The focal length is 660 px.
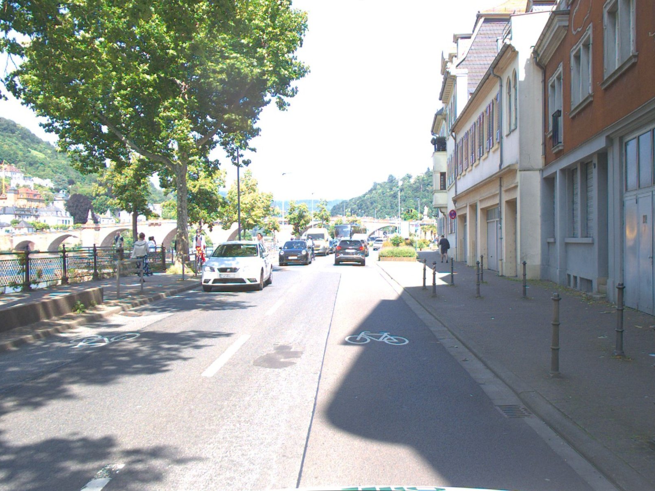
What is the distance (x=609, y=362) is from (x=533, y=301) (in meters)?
6.92

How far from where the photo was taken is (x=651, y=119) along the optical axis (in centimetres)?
1184

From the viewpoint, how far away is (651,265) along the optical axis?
12.0m

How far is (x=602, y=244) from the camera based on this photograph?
50.8 feet

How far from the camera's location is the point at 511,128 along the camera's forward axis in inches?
943

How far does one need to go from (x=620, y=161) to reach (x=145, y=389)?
1120 cm

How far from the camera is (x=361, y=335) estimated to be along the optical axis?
10433mm

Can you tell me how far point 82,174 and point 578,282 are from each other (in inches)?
864

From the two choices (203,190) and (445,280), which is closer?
(445,280)

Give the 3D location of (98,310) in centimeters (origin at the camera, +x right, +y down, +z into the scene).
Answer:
(-469, 126, 1380)

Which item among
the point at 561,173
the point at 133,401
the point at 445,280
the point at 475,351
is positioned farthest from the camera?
the point at 445,280

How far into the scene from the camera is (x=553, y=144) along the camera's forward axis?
2075cm

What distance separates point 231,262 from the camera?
65.1 ft

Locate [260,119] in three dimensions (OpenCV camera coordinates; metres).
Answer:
(-3.16, -5.70, 31.55)

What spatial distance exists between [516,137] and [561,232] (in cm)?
517

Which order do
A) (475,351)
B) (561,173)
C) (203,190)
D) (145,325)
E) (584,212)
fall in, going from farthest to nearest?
1. (203,190)
2. (561,173)
3. (584,212)
4. (145,325)
5. (475,351)

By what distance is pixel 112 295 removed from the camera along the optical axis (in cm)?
1771

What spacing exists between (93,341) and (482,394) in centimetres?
633

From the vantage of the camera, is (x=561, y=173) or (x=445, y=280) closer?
(x=561, y=173)

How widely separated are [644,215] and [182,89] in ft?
70.4

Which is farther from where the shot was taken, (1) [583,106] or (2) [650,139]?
(1) [583,106]

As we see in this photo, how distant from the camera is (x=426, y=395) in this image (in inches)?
259

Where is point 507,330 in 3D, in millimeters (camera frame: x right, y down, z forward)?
(2863, 1300, 10424)
